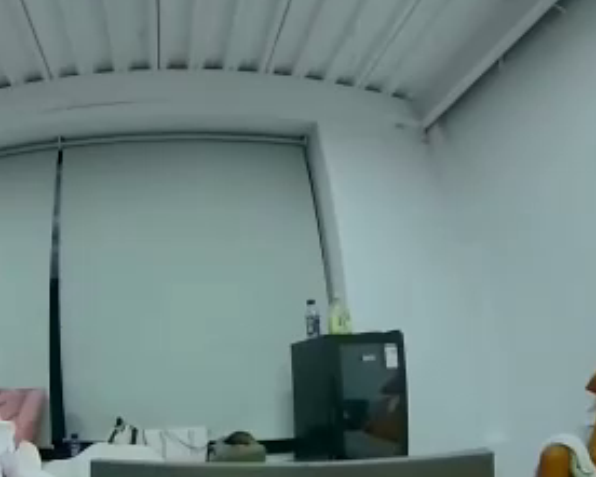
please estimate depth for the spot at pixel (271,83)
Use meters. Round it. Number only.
2.5
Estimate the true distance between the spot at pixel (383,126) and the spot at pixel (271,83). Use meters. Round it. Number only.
0.9
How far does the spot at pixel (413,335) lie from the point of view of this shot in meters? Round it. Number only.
2.1
